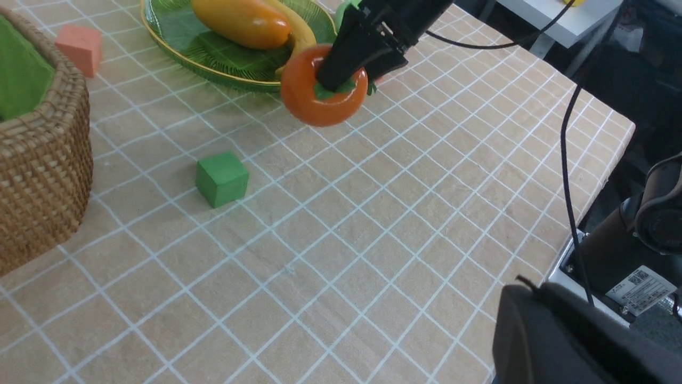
In camera coordinates, the point at x=643, y=153 has a depth of 215.5 cm.
Comparing the point at x=553, y=46 and the point at x=71, y=65, the smaller distance from the camera belongs to the point at x=71, y=65.
The point at x=172, y=303 sits 39.9 cm from the camera.
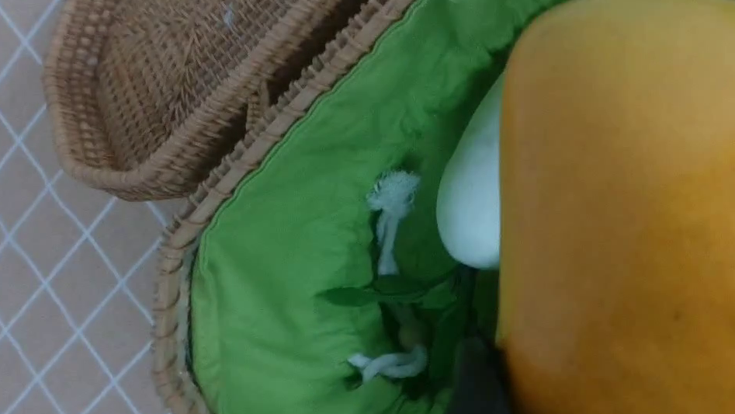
In camera coordinates, the point at x=450, y=81 has a depth of 29.3 cm.
Comparing the point at x=85, y=382 and the point at x=677, y=26, the smaller distance from the camera belongs to the point at x=677, y=26.
The point at x=150, y=381 sits 43.5 cm from the camera.
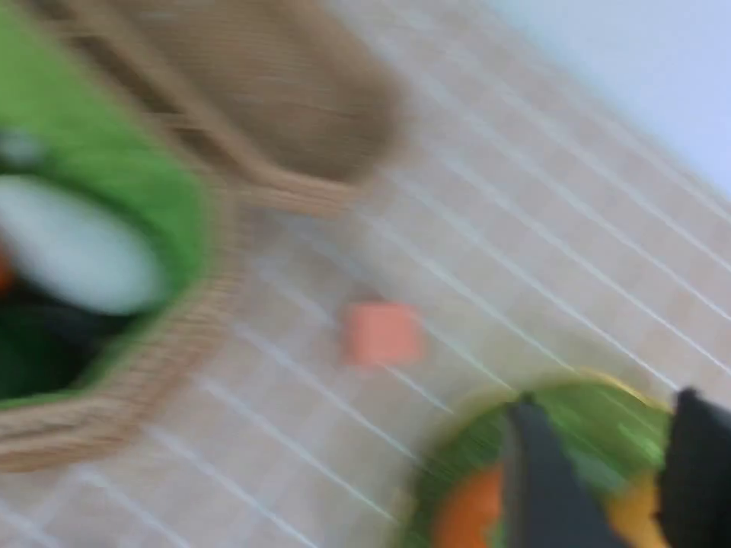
In camera coordinates, the point at x=0, y=269 has a depth of 36.2 cm.
Comparing the point at x=695, y=228 and the point at x=417, y=351, the smaller distance from the camera belongs to the point at x=417, y=351.
The point at x=157, y=33 sits 46.1 cm from the camera.
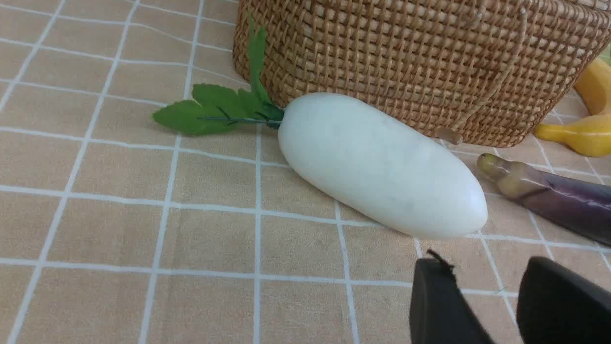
In camera coordinates, the point at x=272, y=241 has a depth of 24.6 cm.
Comparing the point at x=158, y=279 and the point at x=63, y=14, the smaller distance from the camera belongs to the point at x=158, y=279.
The point at x=256, y=11 sits 30.6 cm from the camera.
